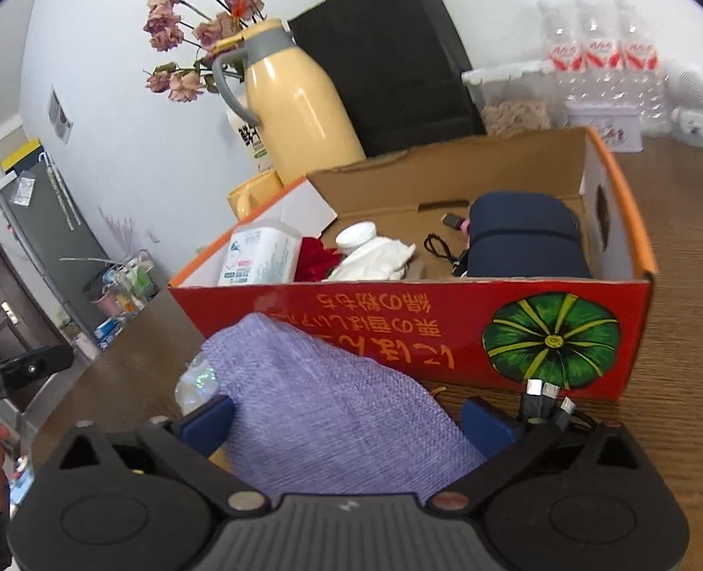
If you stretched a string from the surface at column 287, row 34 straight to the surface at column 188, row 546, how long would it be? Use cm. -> 57.5 cm.
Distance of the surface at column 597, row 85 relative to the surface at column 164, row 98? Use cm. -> 113.9 cm.
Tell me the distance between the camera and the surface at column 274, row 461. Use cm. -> 11.5 cm.
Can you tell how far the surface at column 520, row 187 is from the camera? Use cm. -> 29.6 cm.
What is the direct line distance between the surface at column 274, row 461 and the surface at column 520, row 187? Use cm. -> 30.8 cm.
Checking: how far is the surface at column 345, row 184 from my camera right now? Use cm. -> 39.7 cm.
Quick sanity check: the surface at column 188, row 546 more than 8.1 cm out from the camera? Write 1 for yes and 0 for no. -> 0
